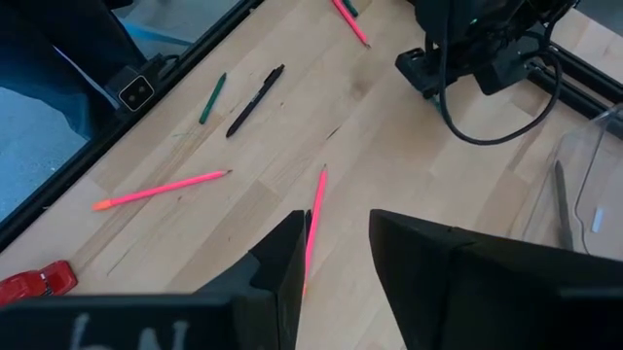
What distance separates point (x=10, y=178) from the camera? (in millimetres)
Maybe 1094 millimetres.
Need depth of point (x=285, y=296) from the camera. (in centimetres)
The camera is 6.6 centimetres from point (x=285, y=296).
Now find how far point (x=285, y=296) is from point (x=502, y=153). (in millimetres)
I'd say 521 millimetres.
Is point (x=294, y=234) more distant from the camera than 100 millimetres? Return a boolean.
false
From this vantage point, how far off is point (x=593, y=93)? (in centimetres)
Point (x=593, y=93) sits about 52.2 centimetres away.
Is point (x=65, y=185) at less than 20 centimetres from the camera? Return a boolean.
false
